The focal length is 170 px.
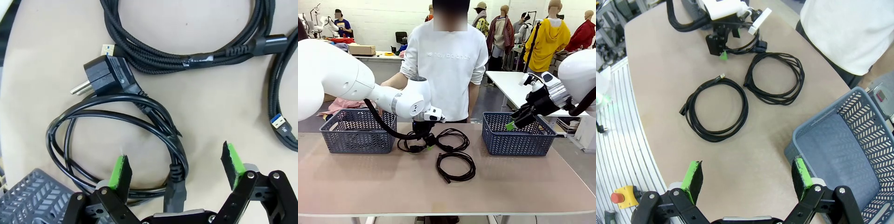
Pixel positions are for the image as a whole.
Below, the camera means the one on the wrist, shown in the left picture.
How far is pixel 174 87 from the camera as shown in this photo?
0.505 ft

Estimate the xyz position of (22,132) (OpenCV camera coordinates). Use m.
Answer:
(-0.192, 0.028, 0.204)

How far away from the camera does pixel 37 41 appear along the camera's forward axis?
0.156 meters

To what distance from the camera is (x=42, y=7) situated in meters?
0.141

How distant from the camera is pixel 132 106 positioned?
0.165m

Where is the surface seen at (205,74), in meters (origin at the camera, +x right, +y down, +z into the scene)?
(0.051, -0.037, 0.146)

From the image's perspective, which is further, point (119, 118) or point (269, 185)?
point (119, 118)

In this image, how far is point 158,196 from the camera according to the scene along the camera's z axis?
18.9 cm

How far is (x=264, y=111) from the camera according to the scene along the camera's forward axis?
14.8cm

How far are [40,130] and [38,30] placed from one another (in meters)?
0.130

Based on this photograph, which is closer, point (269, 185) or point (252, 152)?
point (269, 185)

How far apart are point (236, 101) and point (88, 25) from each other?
16.4 centimetres

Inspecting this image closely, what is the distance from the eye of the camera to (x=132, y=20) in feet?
0.453

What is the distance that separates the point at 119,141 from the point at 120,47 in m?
0.097

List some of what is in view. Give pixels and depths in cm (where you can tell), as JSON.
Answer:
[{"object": "smooth power cord", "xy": [161, 119]}, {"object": "chunky plug", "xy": [104, 74], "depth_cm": 12.9}, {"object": "braided cable", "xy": [144, 56]}]

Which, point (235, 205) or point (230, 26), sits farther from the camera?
point (230, 26)

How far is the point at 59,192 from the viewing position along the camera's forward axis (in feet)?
0.688

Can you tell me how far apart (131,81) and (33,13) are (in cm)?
16.1
